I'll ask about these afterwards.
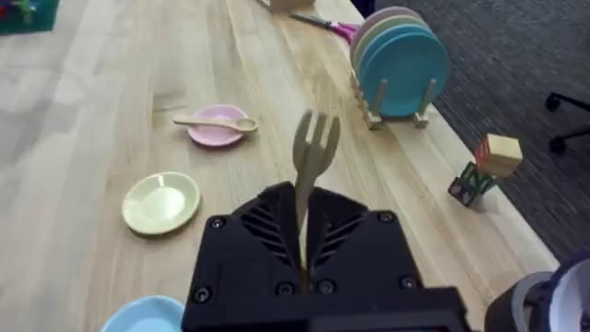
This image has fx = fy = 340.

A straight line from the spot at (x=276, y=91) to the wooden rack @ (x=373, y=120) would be 14.9 cm long.
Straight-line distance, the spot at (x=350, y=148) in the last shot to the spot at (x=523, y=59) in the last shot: 214.7 cm.
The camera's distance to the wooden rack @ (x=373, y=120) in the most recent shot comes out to 44.5 cm.
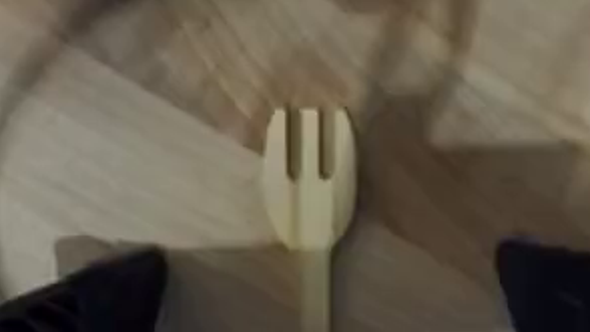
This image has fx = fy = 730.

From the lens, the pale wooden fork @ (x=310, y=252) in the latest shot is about 20.0 cm away.
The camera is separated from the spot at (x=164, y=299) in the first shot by 28.9 cm.
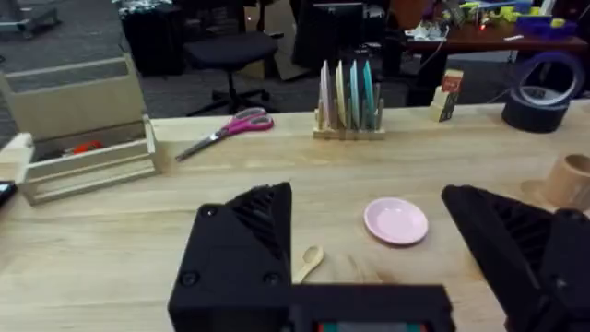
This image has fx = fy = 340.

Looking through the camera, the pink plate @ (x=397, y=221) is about 43.4 cm away.
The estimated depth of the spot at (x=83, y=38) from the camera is 380.8 cm.
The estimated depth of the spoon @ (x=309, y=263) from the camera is 39.2 cm.
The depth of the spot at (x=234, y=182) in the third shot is 51.2 cm.
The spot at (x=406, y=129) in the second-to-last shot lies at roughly 19.6 cm from the camera.
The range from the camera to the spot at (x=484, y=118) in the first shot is 167.1 cm.
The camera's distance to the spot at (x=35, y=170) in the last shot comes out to 48.5 cm.
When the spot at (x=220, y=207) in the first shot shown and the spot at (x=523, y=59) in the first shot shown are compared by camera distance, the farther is the spot at (x=523, y=59) in the first shot shown.
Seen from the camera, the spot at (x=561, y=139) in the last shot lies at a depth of 58.1 cm.
